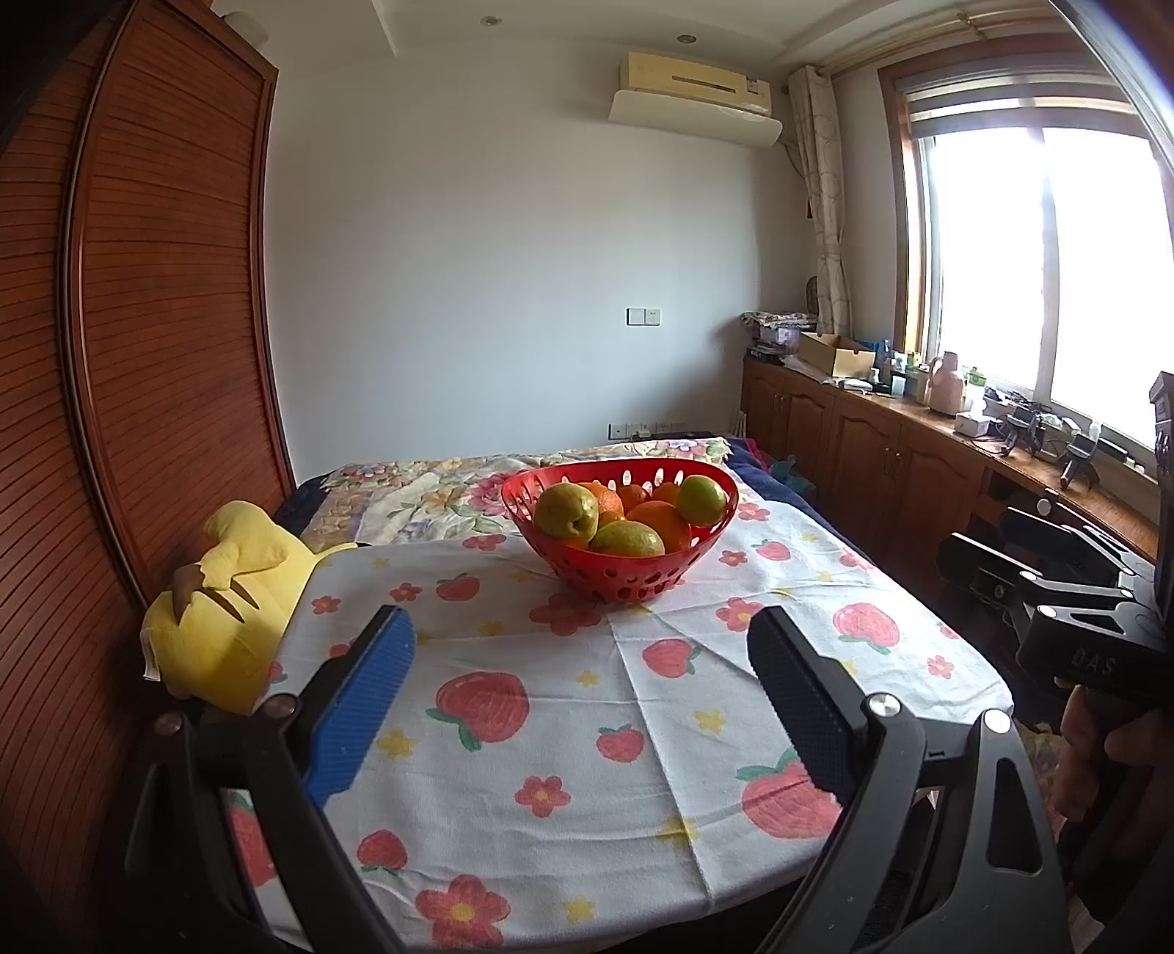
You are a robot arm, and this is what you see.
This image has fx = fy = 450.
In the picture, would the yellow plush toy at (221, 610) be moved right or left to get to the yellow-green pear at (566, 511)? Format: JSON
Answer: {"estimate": "right"}
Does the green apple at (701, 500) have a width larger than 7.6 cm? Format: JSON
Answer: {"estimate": false}
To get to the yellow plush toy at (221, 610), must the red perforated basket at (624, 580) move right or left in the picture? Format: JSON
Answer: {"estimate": "left"}
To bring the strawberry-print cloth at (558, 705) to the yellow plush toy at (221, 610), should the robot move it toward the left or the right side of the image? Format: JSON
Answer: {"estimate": "left"}
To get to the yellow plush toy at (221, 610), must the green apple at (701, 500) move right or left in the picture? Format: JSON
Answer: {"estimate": "left"}
